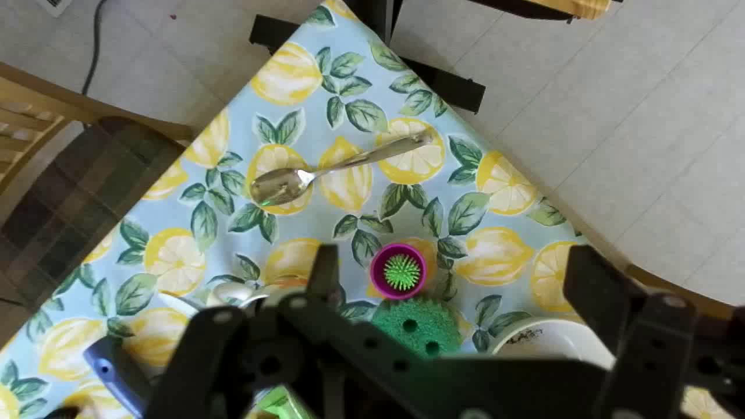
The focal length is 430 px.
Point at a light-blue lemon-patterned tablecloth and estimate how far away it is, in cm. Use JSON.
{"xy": [314, 224], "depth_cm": 48.7}
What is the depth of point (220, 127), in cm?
48.0
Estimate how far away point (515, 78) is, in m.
1.236
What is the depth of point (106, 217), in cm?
77.9
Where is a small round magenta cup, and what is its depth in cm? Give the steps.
Position in the image: (377, 272)
Endpoints: (379, 291), (418, 251)
Apparent size = sqrt((418 - 379)^2 + (291 - 251)^2) = 56 px
Real size ≈ 6.0 cm
Depth = focal length * real size / apparent size = 430 * 6.0 / 56 = 46.1 cm
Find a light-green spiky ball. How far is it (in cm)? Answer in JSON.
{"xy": [402, 272], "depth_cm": 46.0}
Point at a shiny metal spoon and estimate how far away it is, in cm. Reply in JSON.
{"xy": [351, 161], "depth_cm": 47.8}
